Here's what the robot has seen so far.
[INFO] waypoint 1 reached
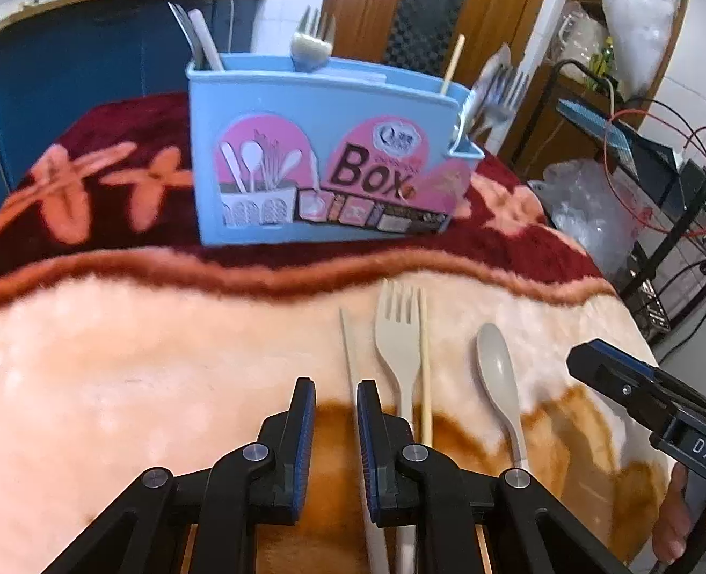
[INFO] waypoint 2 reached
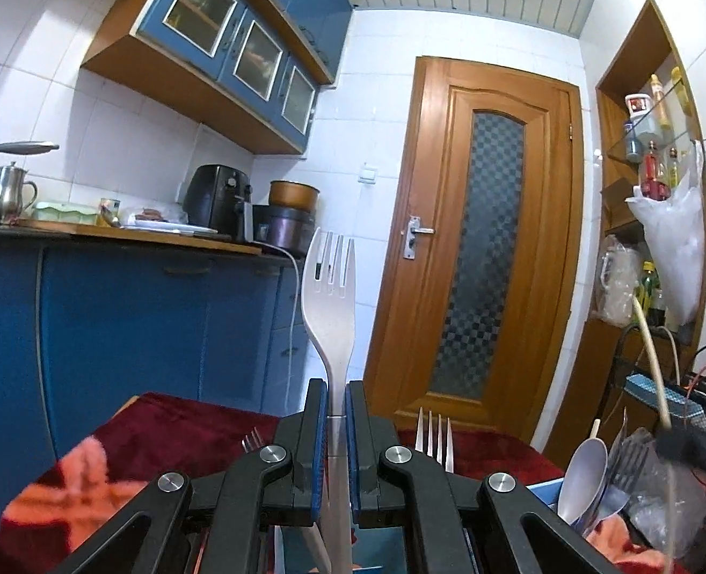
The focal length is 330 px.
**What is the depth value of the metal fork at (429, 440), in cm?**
15.7

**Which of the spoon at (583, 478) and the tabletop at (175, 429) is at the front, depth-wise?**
spoon

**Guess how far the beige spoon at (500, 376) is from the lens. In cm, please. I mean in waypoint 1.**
16.4

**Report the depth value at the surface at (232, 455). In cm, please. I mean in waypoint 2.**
28.4

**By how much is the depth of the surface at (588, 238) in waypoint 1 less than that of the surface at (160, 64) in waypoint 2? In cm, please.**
29.7

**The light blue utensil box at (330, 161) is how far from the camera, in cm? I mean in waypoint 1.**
17.0

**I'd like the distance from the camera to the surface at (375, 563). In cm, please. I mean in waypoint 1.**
9.5

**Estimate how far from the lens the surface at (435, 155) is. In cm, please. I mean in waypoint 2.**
131.8

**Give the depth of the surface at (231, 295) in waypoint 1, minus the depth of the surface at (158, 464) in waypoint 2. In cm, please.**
-6.6

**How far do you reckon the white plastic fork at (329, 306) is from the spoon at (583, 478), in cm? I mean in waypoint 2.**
19.2

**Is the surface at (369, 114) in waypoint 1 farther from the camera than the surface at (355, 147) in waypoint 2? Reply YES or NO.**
NO

